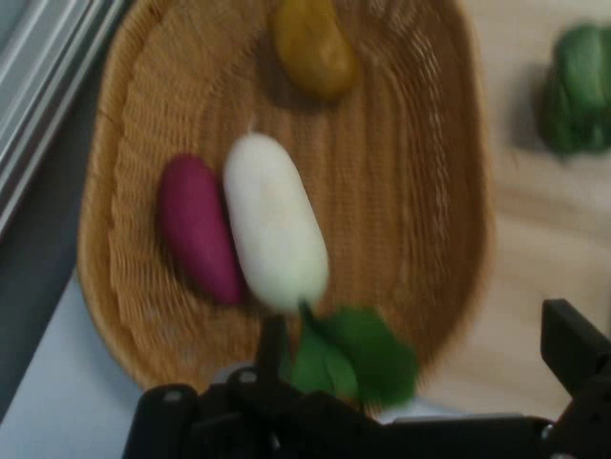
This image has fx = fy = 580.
> how far away is the point at x=436, y=397 from the camera in this shot
(in cm)
38.8cm.
> From the point at x=522, y=343, how far is the point at x=20, y=130? (in cm)
41.1cm.
> Tell me the distance between the point at x=436, y=397 and the point at x=511, y=237. (in cm)
12.8cm.
> How far is the point at x=577, y=195 to the point at x=217, y=232? (in cm)
26.5cm.
> Looking at this photo, would you say the point at x=217, y=232 is nearer to the camera than the point at x=20, y=130?
Yes.
> For this image, determine the depth of the point at x=511, y=237. (in cm)
42.3cm.
